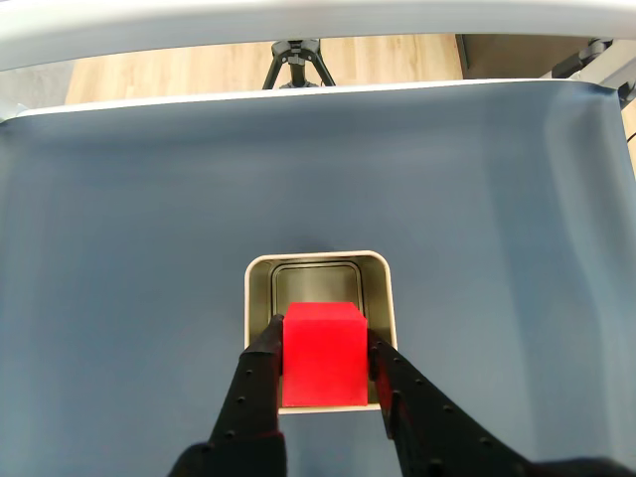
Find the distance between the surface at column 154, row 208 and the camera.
0.245 m
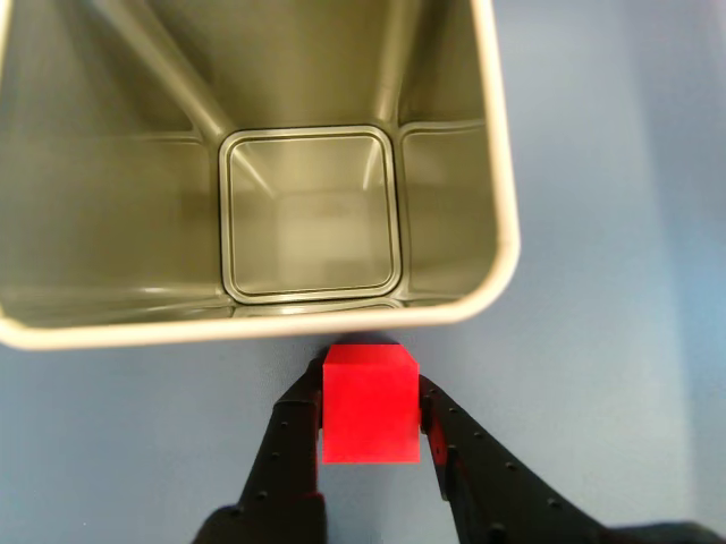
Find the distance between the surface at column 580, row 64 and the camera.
0.150 m
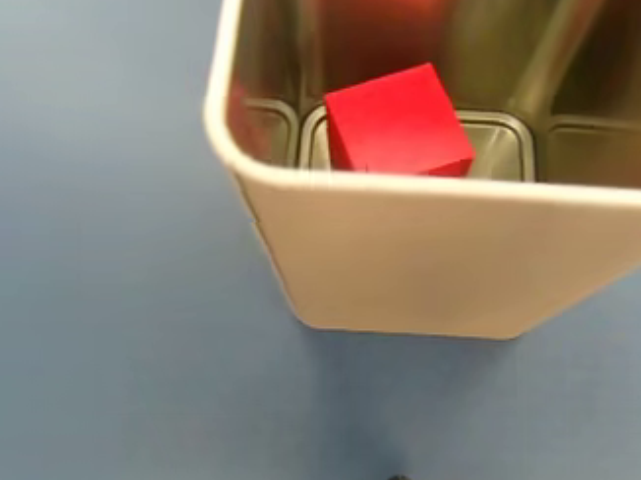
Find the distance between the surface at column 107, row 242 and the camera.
0.174 m
